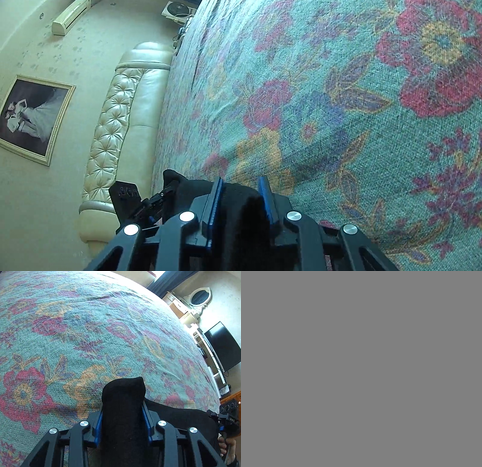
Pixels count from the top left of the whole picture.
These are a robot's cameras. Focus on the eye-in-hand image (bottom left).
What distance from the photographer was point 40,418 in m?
0.075

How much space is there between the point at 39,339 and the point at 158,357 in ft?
0.816

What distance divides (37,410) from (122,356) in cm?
15.2

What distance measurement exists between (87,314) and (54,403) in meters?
0.181

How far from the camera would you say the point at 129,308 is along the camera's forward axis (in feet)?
1.106

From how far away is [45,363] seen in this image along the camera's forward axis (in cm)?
10.7

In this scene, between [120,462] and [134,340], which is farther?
[134,340]

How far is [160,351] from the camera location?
27.3cm

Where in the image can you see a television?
(225, 346)

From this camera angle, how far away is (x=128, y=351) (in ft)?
0.655

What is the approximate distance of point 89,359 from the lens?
145 mm

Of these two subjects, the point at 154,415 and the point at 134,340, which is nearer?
the point at 154,415

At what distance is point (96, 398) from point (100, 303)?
25.5 centimetres

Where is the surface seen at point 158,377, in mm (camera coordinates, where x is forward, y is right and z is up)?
(208, 77, -17)

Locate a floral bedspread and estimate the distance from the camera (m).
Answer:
[87,329], 0.174 m

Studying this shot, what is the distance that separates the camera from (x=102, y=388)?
0.131 m

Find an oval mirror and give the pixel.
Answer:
(199, 297)

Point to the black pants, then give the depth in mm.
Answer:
(123, 399), 108 mm

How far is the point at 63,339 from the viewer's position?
13.8 centimetres

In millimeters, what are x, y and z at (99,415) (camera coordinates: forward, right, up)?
(91, -20, -43)

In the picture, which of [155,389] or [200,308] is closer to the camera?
[155,389]
